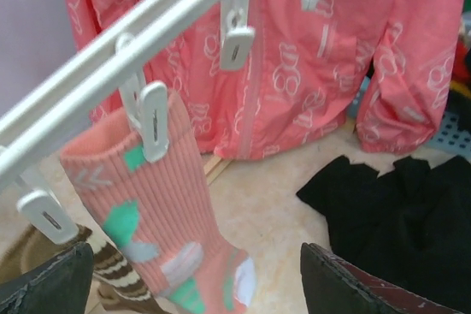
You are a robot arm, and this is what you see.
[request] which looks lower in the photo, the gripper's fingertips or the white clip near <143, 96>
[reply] the gripper's fingertips
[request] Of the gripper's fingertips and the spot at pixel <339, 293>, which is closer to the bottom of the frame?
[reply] the spot at pixel <339, 293>
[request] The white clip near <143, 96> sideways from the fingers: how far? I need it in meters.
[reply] 0.027 m left
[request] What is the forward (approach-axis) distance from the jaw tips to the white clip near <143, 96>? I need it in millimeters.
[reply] roughly 81 mm
